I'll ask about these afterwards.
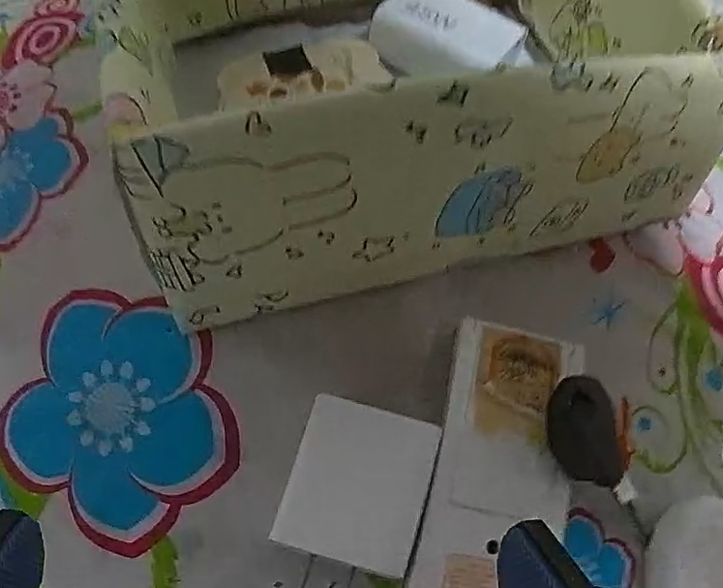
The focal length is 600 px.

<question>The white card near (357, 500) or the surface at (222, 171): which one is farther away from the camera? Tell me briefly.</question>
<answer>It would be the white card near (357, 500).</answer>
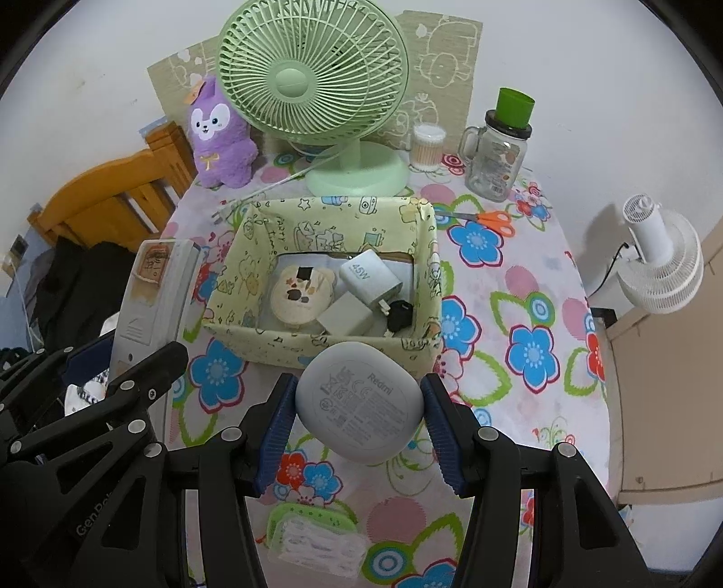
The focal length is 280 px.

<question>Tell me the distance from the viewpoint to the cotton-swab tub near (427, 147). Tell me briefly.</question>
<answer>About 39.1 centimetres from the camera.</answer>
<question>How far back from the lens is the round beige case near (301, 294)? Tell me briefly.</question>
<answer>Maybe 31.0 centimetres.</answer>
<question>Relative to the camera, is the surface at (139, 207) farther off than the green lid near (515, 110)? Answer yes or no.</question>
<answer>Yes</answer>
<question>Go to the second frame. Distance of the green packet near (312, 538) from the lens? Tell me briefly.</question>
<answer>Looks like 18.9 centimetres.</answer>
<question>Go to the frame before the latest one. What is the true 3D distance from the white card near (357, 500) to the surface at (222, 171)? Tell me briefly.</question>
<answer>Just about 9.5 centimetres.</answer>
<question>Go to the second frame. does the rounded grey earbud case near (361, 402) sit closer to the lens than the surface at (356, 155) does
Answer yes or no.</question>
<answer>Yes</answer>
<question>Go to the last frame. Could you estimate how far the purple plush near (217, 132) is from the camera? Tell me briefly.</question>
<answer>The purple plush near (217, 132) sits about 35.1 centimetres away.</answer>
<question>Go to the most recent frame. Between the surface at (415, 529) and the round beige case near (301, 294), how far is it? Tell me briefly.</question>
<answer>Somewhere around 28.2 centimetres.</answer>
